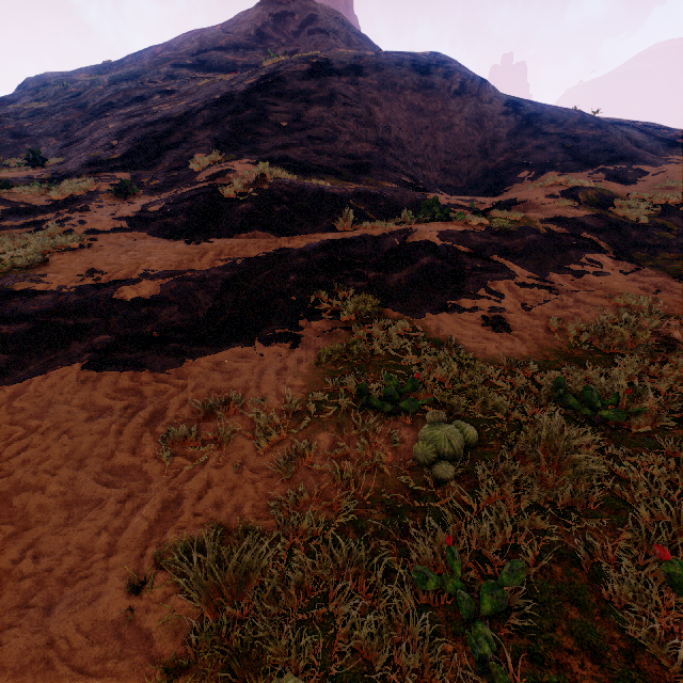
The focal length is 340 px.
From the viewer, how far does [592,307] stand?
215 inches

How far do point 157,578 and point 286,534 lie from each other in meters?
0.75

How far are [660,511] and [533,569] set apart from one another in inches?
34.1

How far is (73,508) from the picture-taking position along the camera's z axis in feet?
8.41

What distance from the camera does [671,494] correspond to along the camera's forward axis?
2.05 m

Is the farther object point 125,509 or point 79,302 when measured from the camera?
point 79,302

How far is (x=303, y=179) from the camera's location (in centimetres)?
938

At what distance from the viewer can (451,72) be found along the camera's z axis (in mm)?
16438

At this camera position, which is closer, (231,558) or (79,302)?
(231,558)

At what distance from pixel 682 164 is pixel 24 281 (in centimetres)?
2090

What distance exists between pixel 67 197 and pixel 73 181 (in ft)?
3.93

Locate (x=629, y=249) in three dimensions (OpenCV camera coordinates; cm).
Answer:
(647, -208, 768)

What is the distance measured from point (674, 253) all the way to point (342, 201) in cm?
775

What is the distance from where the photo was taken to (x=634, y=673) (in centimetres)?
136

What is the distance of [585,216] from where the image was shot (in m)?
8.48

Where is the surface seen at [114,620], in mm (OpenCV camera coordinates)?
(-1184, 1456, 1782)

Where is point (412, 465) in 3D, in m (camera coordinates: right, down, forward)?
(0.56, 0.97, 2.67)

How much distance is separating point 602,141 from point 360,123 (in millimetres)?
10895

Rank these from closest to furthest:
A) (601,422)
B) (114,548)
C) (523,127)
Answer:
(114,548), (601,422), (523,127)

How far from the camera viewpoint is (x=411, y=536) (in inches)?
82.6

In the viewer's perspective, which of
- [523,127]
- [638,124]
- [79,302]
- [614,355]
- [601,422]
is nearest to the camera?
[601,422]

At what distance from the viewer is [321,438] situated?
3.02 metres

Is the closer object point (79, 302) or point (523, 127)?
point (79, 302)
